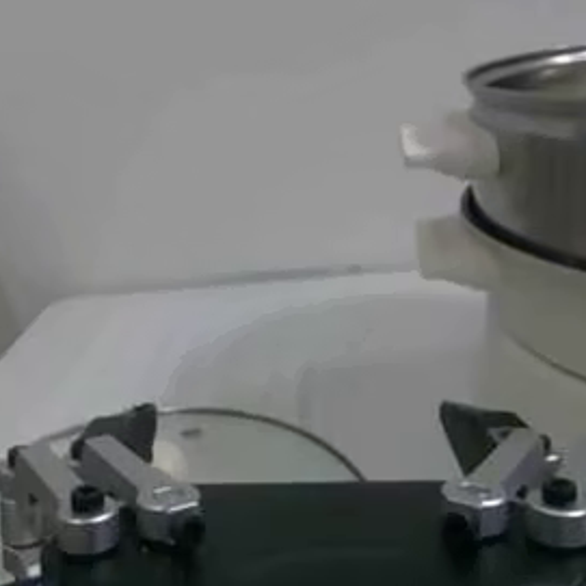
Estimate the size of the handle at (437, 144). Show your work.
Real span ≈ 4.9 cm
Edges: (401, 144), (496, 144)
Span in the image = 496 - 401 = 95 px
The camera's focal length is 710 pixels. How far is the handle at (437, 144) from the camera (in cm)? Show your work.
Distance from the camera = focal length * real span / span in the image = 710 * 4.9 / 95 = 36.6 cm
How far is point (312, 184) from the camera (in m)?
0.71
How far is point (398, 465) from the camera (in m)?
0.43
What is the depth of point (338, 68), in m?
0.67
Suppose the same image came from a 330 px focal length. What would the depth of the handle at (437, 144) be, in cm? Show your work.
Distance from the camera = focal length * real span / span in the image = 330 * 4.9 / 95 = 17.0 cm
